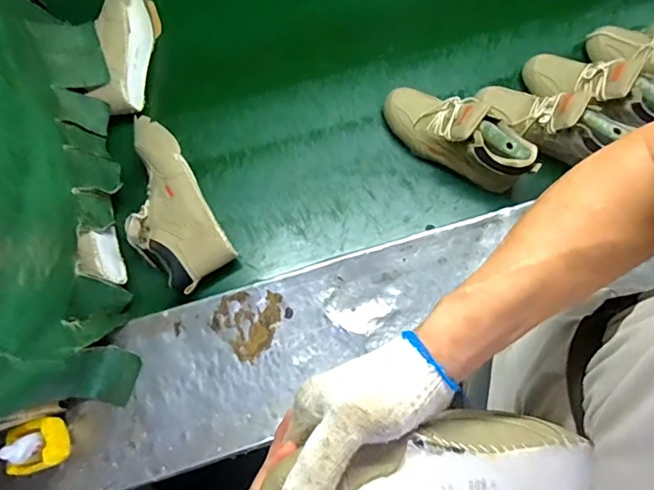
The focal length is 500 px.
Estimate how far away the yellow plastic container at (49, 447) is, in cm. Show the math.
Opposite edges: (7, 444), (71, 444)
Physical size parallel to the image plane ≈ 9.0 cm
Size in pixels = 71 − 7 = 64 px
Depth = focal length × physical size ÷ size in pixels = 500 × 9.0 ÷ 64 = 70.3 cm
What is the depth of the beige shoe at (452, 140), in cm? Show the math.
Opposite edges: (386, 96), (535, 170)
Physical size parallel to the image plane ≈ 29.4 cm
Size in pixels = √((535 − 386)² + (170 − 96)²) = 166 px
Depth = focal length × physical size ÷ size in pixels = 500 × 29.4 ÷ 166 = 88.6 cm
